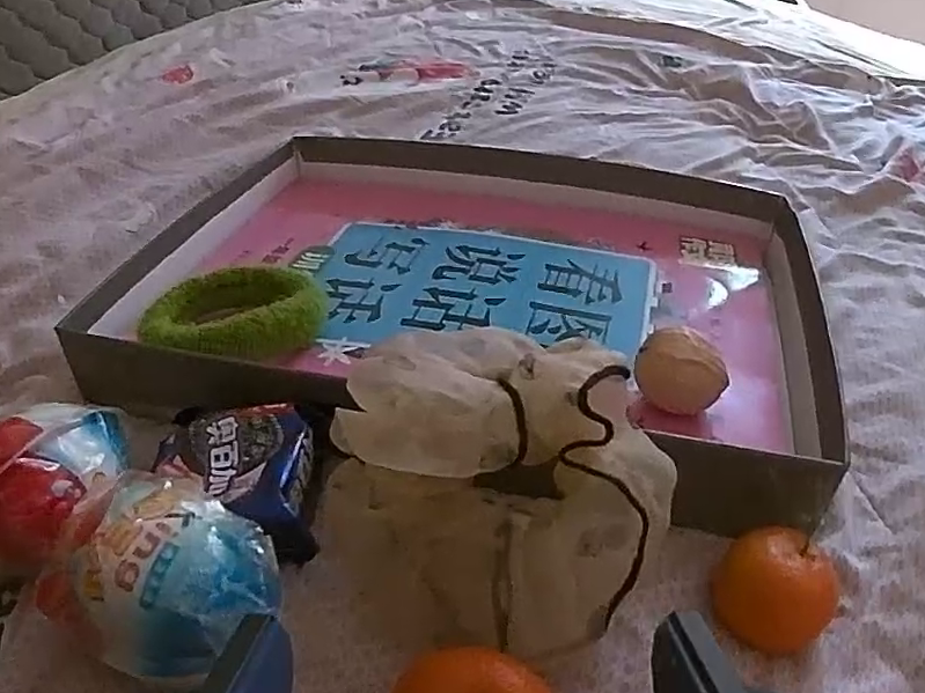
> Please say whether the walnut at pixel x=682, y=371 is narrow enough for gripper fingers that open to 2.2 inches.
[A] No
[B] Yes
[B] Yes
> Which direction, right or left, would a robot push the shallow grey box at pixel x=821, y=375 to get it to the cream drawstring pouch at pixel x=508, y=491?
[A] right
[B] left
[B] left
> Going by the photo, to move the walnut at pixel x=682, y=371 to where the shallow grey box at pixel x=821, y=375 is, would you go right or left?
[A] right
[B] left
[A] right
